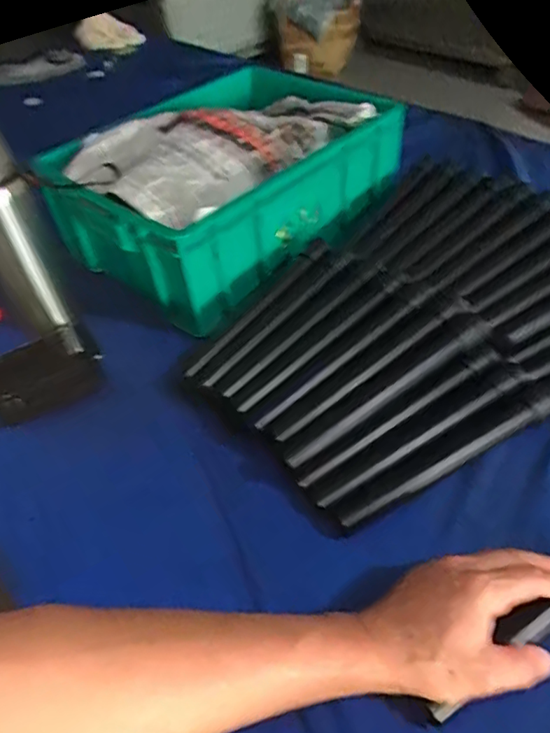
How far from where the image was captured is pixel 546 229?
64.4 cm

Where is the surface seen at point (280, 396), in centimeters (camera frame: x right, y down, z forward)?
(0.5, 2.9, 51.7)

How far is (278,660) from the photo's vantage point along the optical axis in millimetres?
318

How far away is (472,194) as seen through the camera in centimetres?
71.1

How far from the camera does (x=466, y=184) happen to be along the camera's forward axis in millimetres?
730

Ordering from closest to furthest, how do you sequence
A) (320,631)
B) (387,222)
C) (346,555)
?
(320,631) → (346,555) → (387,222)

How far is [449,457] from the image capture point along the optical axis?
48.2cm

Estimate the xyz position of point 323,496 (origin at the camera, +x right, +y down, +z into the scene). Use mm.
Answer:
(41, 111, 462)

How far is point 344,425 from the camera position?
493mm

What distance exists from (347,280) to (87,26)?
1.24 m

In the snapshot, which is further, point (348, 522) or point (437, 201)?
point (437, 201)

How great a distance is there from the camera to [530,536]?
444mm

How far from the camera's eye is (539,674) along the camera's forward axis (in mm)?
348

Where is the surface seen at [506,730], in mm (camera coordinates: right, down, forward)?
(149, 234, 347)

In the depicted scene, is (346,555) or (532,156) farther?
(532,156)

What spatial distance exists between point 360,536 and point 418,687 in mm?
127

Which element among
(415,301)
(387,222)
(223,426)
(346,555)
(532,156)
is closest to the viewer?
(346,555)

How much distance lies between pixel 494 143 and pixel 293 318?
522mm

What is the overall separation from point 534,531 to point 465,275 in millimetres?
290

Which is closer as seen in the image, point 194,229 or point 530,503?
point 530,503

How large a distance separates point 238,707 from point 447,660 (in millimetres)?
130

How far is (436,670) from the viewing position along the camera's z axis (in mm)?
332

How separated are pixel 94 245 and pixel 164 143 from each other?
6.05 inches
